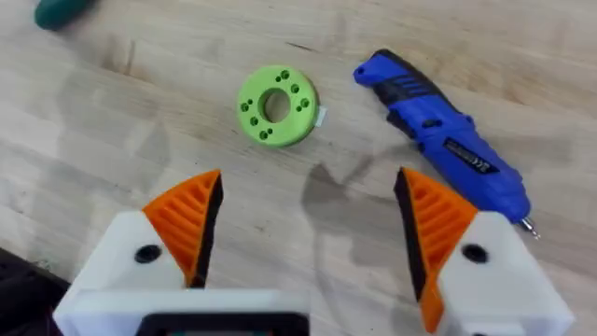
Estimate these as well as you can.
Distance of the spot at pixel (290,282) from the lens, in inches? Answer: 15.3 inches.
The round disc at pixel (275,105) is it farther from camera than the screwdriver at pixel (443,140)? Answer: Yes.
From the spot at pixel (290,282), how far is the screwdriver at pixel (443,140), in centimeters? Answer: 22.5 centimeters.
